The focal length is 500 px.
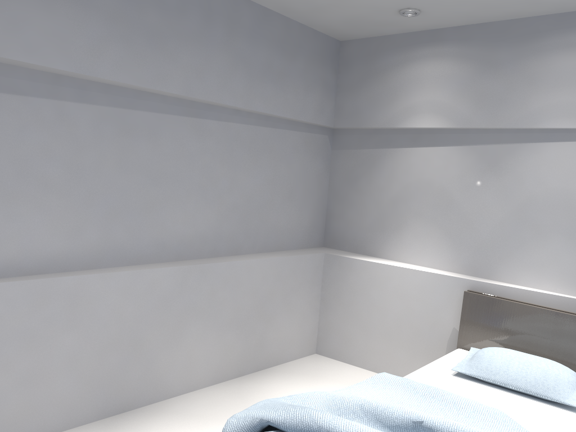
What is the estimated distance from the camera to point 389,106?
13.4 feet

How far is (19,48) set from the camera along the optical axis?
7.87 feet

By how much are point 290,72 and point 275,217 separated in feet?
3.82

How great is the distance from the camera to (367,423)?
223 centimetres

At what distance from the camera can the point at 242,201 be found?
3832mm

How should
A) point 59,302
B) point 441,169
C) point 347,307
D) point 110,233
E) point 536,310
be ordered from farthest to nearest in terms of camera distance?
point 347,307 > point 441,169 > point 536,310 > point 110,233 > point 59,302

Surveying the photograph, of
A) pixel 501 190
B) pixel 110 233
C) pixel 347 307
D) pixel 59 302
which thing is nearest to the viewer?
pixel 59 302

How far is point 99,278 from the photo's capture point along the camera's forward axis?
2.89 meters

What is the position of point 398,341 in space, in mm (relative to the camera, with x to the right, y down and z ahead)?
(876, 996, 3951)

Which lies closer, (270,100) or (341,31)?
(270,100)

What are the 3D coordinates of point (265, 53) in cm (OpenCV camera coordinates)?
(-17, -120, 368)

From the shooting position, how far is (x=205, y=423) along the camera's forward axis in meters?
3.05

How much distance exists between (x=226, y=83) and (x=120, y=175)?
971mm

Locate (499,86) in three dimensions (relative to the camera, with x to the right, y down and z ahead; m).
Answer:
(1.50, -0.92, 3.53)

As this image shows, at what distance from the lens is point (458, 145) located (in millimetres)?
3806

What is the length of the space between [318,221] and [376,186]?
639 millimetres

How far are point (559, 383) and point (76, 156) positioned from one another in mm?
2975

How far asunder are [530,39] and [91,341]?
343 centimetres

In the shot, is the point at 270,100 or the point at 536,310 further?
the point at 270,100

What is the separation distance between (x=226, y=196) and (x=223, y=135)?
45 centimetres

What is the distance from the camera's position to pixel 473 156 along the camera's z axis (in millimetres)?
3729

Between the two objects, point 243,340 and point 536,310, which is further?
point 243,340

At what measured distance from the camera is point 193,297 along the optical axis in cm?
338
